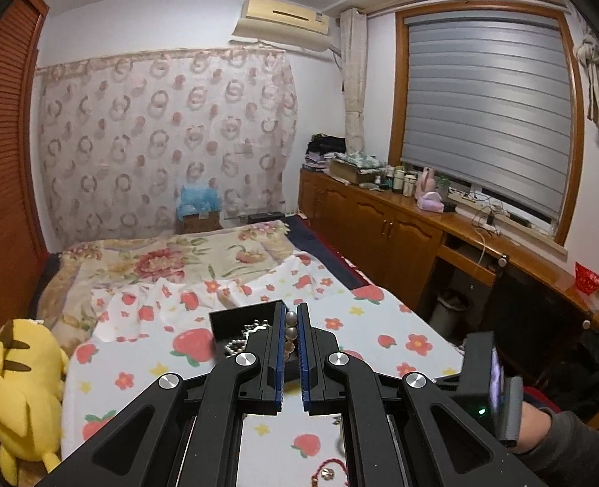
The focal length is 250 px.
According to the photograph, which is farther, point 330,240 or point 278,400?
point 330,240

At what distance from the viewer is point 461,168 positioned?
1425 mm

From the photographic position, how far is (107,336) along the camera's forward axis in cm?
55.3

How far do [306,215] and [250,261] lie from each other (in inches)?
53.13

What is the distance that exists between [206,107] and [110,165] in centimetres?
90.0

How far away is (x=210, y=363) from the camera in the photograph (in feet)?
1.11

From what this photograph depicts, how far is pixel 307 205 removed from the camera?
2.38 m

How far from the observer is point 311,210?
234.4cm

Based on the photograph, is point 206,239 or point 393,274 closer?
point 206,239

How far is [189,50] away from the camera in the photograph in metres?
1.39

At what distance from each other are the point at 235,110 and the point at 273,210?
991mm

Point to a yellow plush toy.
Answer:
(21, 390)

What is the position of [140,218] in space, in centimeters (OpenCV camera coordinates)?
(-132.7, -21.3, 176.4)

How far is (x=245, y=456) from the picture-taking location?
213 mm

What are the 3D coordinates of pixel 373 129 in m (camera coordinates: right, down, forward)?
(0.668, -1.015, 1.983)

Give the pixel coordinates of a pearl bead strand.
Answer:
(291, 329)

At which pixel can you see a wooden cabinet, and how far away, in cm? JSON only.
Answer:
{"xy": [392, 224], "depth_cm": 151.4}

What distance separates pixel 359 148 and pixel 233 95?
3.916 feet

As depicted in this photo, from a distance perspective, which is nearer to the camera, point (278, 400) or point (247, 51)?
point (278, 400)

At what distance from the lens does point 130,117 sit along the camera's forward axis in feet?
4.59

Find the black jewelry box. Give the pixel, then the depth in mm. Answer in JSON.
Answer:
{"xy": [231, 317], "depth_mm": 381}
